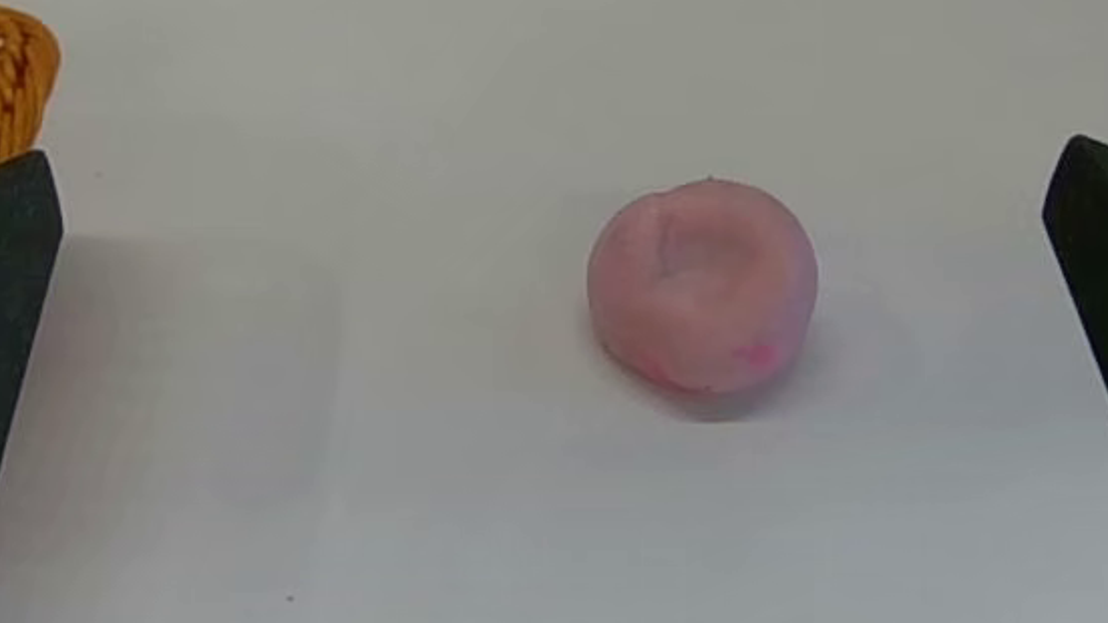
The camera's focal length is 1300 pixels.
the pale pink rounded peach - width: 5.9 centimeters
